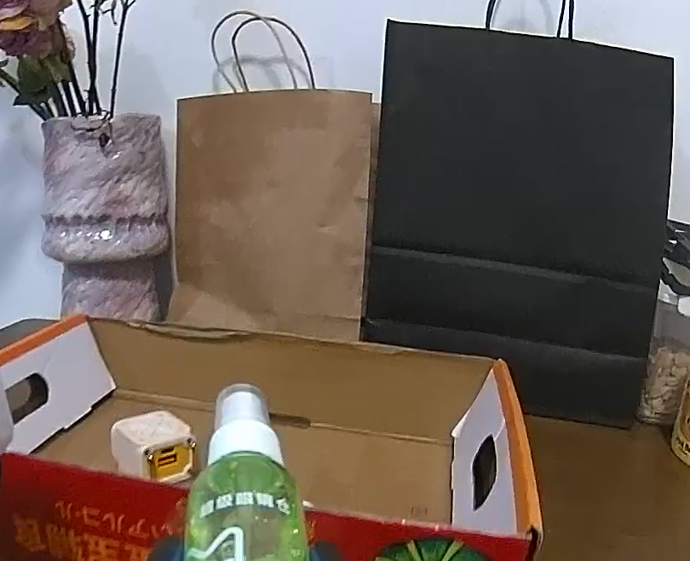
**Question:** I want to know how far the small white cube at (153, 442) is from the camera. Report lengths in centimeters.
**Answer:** Somewhere near 36.1 cm.

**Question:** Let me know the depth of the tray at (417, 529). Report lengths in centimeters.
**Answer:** Its depth is about 23.0 cm.

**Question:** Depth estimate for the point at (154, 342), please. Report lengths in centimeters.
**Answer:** It's roughly 48.7 cm from the lens.

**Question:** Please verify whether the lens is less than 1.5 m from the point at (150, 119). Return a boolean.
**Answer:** true

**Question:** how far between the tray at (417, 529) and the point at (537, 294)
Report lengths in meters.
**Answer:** 0.341 m

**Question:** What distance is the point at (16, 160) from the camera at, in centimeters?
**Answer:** Looks like 73.1 cm.

